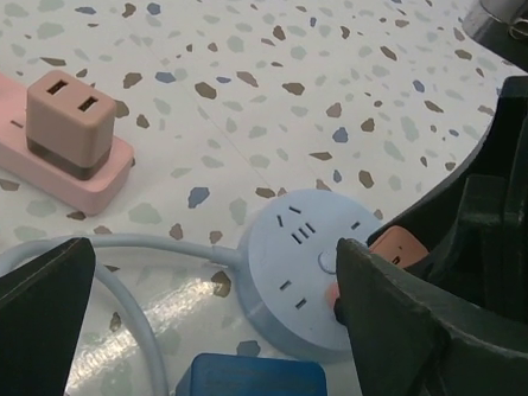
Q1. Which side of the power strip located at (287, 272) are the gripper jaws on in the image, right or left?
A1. left

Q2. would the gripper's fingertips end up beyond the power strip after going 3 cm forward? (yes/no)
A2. no

